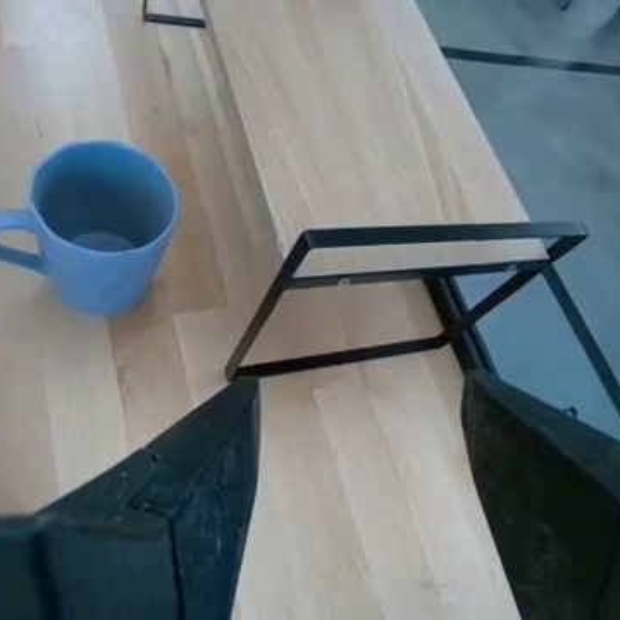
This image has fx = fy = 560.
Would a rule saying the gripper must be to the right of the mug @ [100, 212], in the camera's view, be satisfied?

yes

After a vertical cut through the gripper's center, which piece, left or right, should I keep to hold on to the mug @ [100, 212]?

left

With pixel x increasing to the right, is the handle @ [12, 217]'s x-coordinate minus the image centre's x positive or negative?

negative

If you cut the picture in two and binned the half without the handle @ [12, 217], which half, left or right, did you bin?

right

